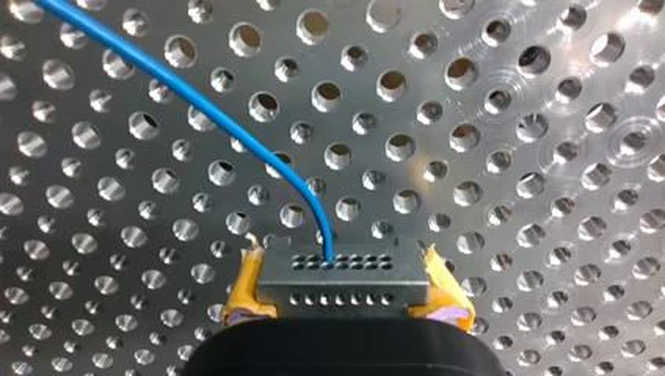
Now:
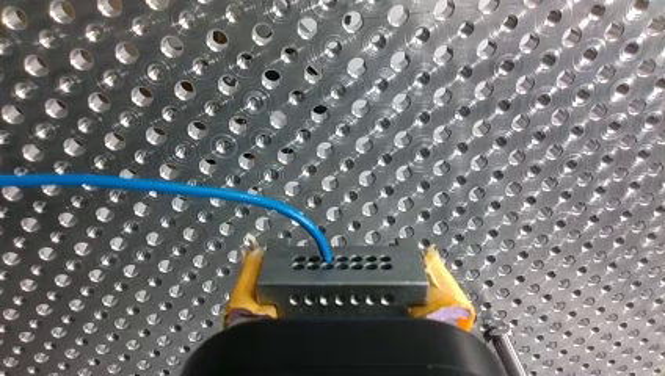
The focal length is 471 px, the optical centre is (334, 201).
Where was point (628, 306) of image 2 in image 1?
out of view
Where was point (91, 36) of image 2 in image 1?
out of view
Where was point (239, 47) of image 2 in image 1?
out of view
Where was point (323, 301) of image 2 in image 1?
moved
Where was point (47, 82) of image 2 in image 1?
out of view
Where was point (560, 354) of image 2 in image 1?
out of view
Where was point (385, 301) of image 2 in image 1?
moved
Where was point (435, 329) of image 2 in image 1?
on the gripper
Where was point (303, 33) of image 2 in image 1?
out of view
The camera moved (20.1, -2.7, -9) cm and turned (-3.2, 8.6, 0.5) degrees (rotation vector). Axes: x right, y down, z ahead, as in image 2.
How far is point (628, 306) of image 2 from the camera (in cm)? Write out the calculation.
Same point in image 1: out of view, so can't triangulate
Estimated depth: about 32.4 cm
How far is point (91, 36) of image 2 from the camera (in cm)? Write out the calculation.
Same point in image 1: out of view, so can't triangulate
Estimated depth: about 20.4 cm
